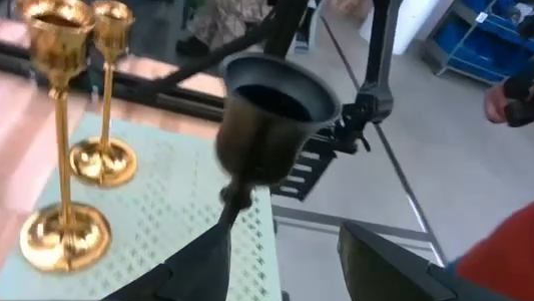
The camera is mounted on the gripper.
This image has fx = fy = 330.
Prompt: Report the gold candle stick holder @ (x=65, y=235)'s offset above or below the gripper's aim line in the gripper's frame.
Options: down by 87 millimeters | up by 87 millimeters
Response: down by 87 millimeters

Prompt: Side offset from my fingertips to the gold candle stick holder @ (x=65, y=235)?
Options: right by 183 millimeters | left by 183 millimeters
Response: left by 183 millimeters

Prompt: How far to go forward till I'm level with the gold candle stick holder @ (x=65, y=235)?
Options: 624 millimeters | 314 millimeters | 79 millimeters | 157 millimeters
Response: 157 millimeters

